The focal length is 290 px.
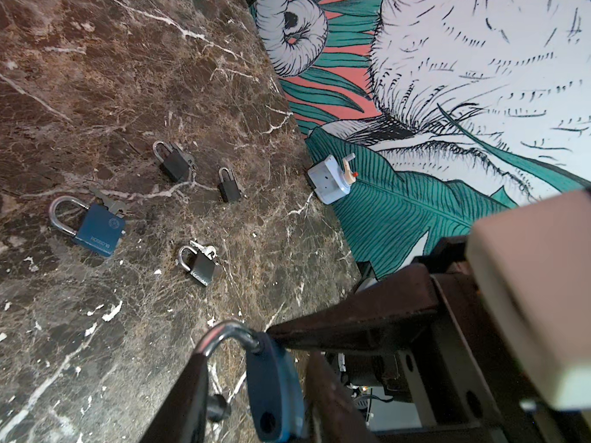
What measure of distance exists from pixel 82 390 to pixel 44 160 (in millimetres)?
186

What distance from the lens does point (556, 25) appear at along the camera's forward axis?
546mm

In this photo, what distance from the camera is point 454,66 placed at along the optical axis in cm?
61.6

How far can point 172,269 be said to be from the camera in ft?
1.04

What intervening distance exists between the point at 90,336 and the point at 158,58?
0.34 metres

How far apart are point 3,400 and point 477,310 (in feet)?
0.94

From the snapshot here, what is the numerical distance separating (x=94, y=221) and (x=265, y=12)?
0.71 meters

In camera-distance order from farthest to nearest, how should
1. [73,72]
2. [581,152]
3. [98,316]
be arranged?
[581,152], [73,72], [98,316]

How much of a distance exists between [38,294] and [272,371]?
210 mm

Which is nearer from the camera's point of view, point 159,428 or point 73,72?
point 159,428

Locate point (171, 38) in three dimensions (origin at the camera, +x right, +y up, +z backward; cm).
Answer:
(-19.1, 26.4, -40.9)

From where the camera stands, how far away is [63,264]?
22.7cm

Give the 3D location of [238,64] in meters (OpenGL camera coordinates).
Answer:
(-0.115, 0.292, -0.551)

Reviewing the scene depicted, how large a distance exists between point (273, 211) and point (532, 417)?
1.403 ft

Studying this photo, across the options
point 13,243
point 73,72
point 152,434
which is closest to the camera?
point 152,434

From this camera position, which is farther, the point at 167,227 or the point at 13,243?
the point at 167,227

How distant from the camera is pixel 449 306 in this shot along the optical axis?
12.9 cm

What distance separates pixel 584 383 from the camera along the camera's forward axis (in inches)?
2.39

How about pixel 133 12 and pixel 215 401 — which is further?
pixel 133 12

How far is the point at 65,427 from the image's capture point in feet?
0.68

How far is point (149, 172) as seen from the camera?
0.32 metres

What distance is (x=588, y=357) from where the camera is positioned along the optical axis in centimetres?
5.7

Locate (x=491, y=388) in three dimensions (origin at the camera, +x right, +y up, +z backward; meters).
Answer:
(0.064, -0.052, -0.113)
